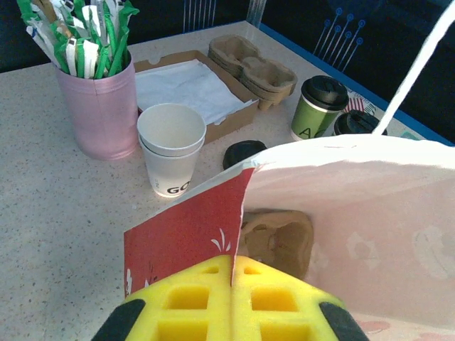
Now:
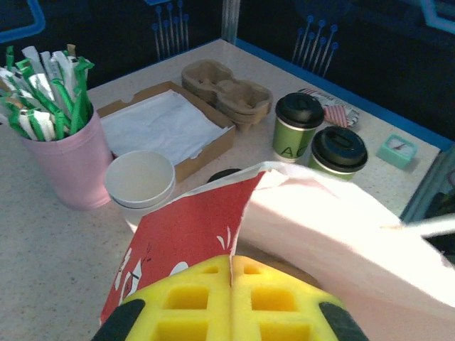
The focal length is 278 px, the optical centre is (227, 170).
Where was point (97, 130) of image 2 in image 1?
[130, 79]
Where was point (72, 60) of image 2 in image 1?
[119, 3]
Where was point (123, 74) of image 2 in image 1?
[147, 39]
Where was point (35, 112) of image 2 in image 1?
[85, 42]
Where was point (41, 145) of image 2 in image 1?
[78, 82]
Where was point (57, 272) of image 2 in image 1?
[74, 213]
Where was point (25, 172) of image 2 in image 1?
[45, 117]
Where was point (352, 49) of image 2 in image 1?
[377, 46]
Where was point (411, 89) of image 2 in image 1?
[428, 93]
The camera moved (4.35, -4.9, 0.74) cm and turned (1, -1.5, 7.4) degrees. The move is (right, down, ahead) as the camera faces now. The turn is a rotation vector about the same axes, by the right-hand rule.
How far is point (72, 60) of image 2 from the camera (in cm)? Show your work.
Match in image 1: (119, 3)
Lens distortion: small
Corrected for the turn = (119, 3) rotated by (-1, 1.5, -7.4) degrees = (108, 26)
Disparity in x = 108 − 72 = 36 px
Pixels from centre = 108 − 227 = -119 px
Depth = (focal length × move right − pixels from centre × move ahead) / disparity = (278 × 4.35 − (-119) × 0.74) / 36 = (1209.3 − (-88.06)) / 36 = 1297.36 / 36 = 36.0 cm
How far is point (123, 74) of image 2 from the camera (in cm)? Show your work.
Match in image 1: (147, 39)
Lens distortion: small
Corrected for the turn = (147, 39) rotated by (-1, 1.5, -7.4) degrees = (140, 57)
Disparity in x = 140 − 123 = 17 px
Pixels from centre = 140 − 227 = -87 px
Depth = (focal length × move right − pixels from centre × move ahead) / disparity = (278 × 4.35 − (-87) × 0.74) / 17 = (1209.3 − (-64.38)) / 17 = 1273.68 / 17 = 74.9 cm
